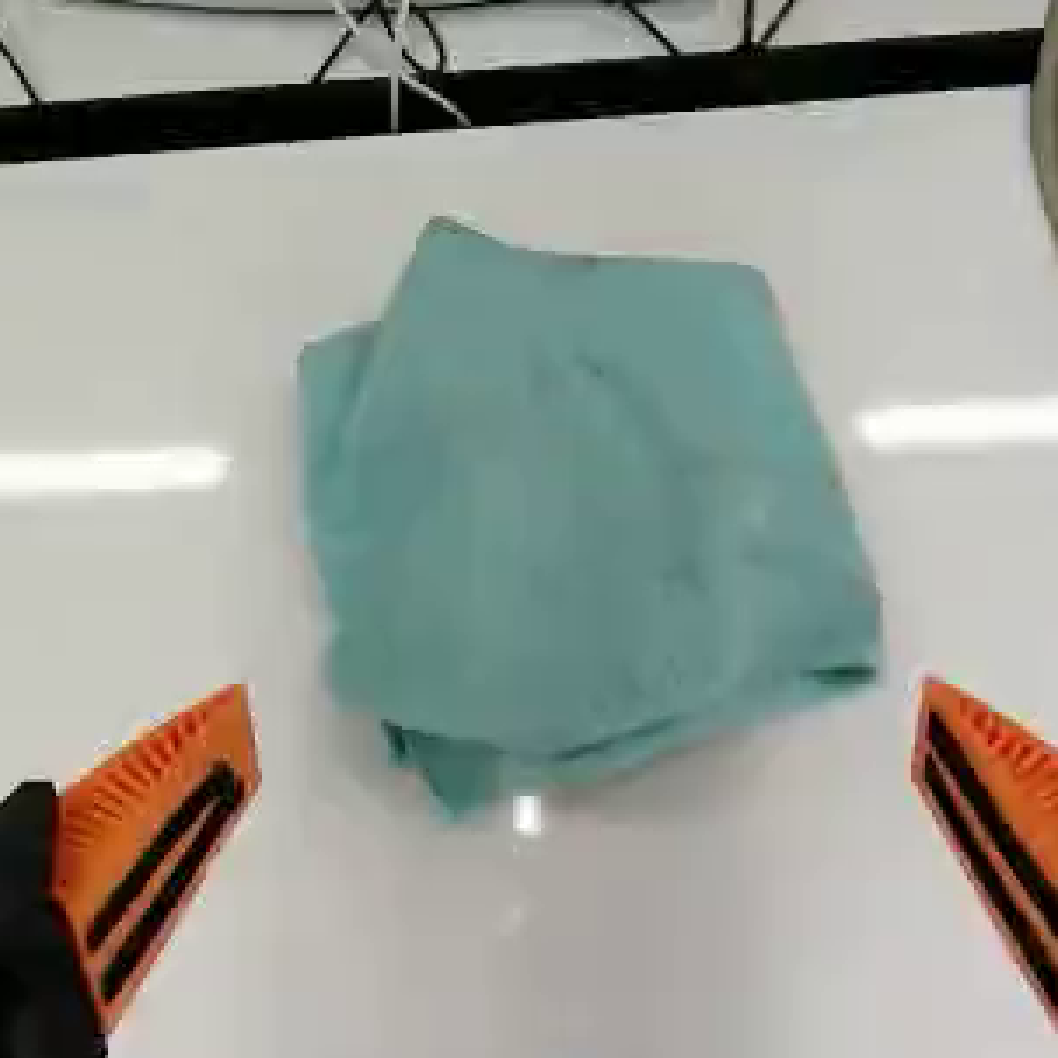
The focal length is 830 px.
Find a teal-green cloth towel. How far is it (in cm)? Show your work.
Pixel: (584, 532)
Opposite edges: (463, 227), (646, 759)
Apparent size = sqrt((646 - 463)^2 + (759 - 227)^2) = 563 px
Real size: about 20.5 cm
Distance from the camera = focal length * real size / apparent size = 830 * 20.5 / 563 = 30.2 cm
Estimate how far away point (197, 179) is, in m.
0.369
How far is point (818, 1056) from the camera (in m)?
0.280
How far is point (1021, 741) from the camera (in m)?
0.147
